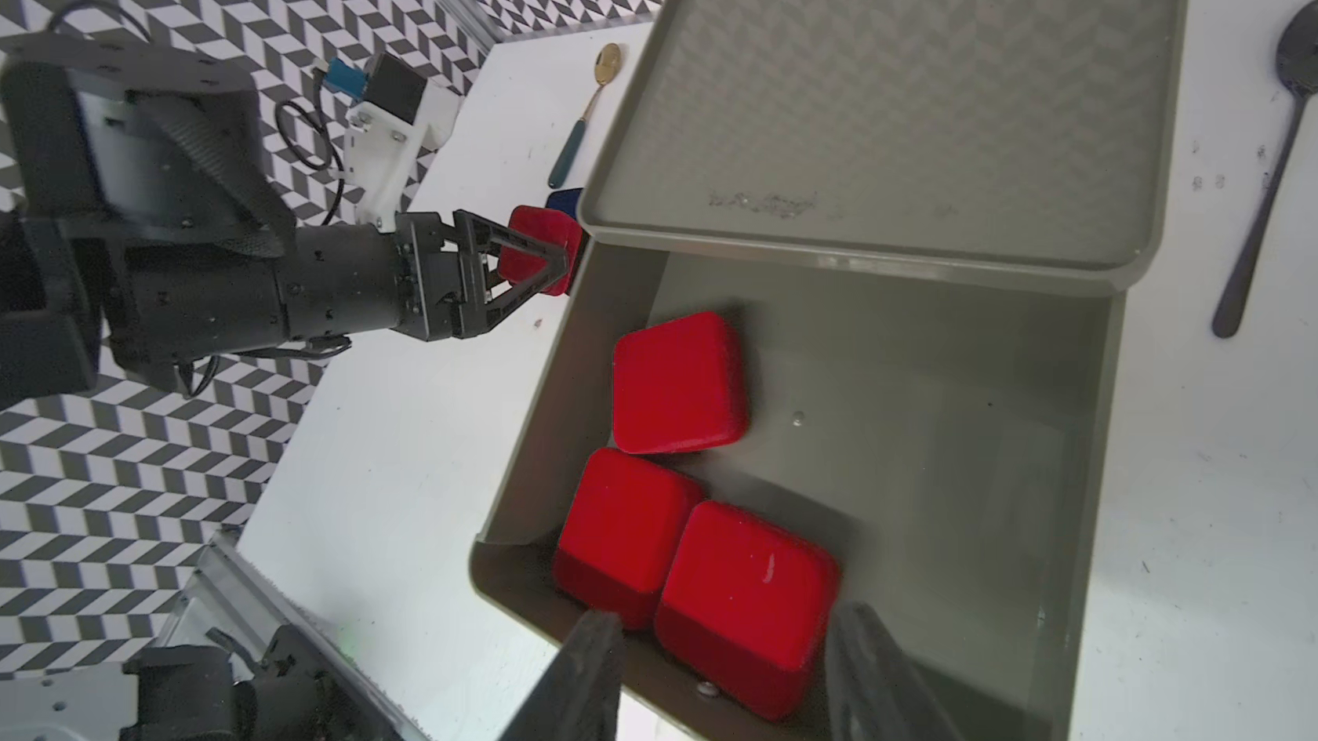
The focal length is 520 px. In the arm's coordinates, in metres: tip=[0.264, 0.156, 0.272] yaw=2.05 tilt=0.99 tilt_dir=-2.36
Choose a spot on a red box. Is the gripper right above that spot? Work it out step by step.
Red box: at (753, 583)
Going straight down, the gripper lands at: (885, 617)
Error right in the image ≈ -0.025 m
Error up in the image ≈ 0.011 m
Image right, in the arm's axes = (cos(yaw), sin(yaw)) = (cos(2.05), sin(2.05)) = (-0.461, 0.887)
Image up, in the arm's axes = (-sin(yaw), cos(yaw)) = (-0.887, -0.461)
Move = error right · image right + error up · image up = -0.025 · (-0.461, 0.887) + 0.011 · (-0.887, -0.461) = (0.002, -0.027) m
Goal = tip + move = (0.264, 0.156) + (0.002, -0.027) = (0.266, 0.129) m
Distance to move = √(0.002² + (-0.027)²) = 0.027 m
Lined up (within 0.02 m)? 0.027 ≥ 0.02, so no
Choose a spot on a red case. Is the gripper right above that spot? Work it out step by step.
Red case: at (680, 374)
Going straight down, the gripper lands at: (885, 617)
Error right in the image ≈ -0.051 m
Error up in the image ≈ 0.086 m
Image right, in the arm's axes = (cos(yaw), sin(yaw)) = (cos(2.05), sin(2.05)) = (-0.461, 0.887)
Image up, in the arm's axes = (-sin(yaw), cos(yaw)) = (-0.887, -0.461)
Move = error right · image right + error up · image up = -0.051 · (-0.461, 0.887) + 0.086 · (-0.887, -0.461) = (-0.053, -0.085) m
Goal = tip + move = (0.264, 0.156) + (-0.053, -0.085) = (0.211, 0.071) m
Distance to move = √((-0.053)² + (-0.085)²) = 0.100 m
Lined up (within 0.02 m)? 0.100 ≥ 0.02, so no
